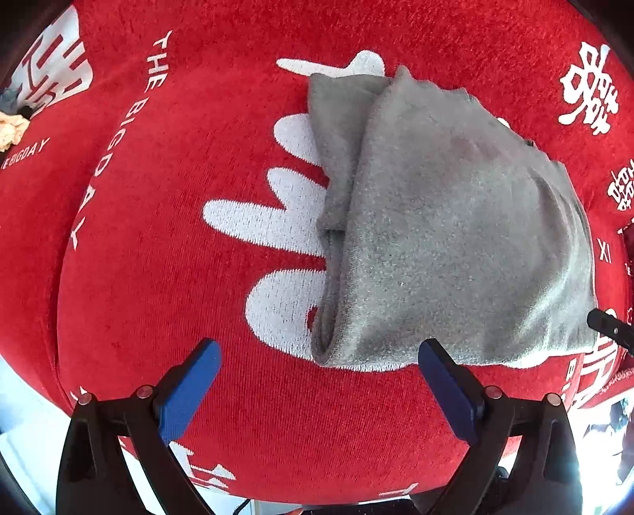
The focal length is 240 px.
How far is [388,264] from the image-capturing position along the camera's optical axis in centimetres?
13.5

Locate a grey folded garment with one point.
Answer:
(455, 222)

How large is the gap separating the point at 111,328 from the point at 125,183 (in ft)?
0.423

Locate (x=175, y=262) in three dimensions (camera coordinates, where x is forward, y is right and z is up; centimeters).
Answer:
(15.8, -10.3, 0.3)

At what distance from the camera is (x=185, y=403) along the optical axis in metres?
0.071

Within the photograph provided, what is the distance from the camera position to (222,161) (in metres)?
0.169

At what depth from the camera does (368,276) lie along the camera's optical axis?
134 millimetres

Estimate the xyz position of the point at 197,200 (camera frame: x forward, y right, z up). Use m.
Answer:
(0.164, -0.090, 0.049)

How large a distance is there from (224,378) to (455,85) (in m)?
0.391

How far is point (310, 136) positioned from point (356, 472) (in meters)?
0.273

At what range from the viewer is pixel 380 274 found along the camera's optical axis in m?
0.135

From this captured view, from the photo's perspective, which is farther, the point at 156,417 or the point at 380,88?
the point at 380,88

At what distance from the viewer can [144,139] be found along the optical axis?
0.173 metres

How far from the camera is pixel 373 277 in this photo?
0.441 feet

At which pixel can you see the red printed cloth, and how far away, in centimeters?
[178, 278], 15.7 centimeters

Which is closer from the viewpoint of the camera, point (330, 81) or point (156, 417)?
point (156, 417)

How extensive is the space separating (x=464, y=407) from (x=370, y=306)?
0.081 meters

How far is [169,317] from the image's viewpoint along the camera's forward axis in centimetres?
15.3
